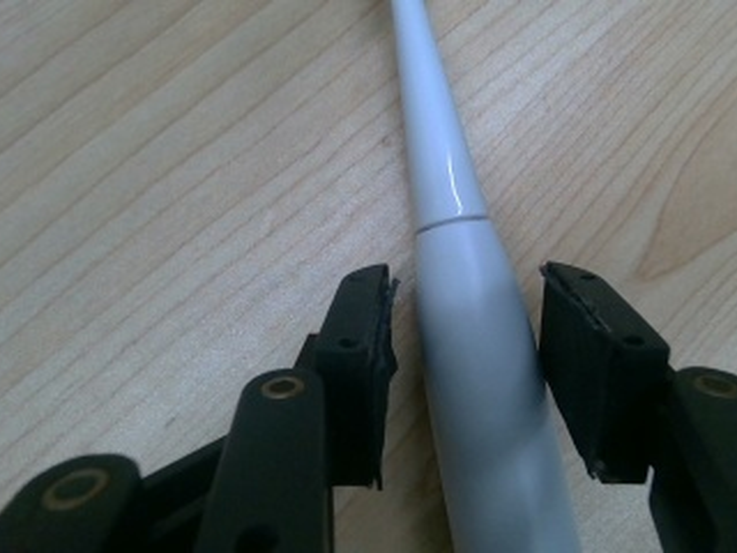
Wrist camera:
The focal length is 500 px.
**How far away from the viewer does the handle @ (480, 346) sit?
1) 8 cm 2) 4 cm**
1

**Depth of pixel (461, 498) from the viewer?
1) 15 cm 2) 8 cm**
2

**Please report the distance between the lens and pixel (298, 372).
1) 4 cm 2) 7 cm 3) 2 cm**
2

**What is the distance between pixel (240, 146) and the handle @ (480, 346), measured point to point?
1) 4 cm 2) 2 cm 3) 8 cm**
3

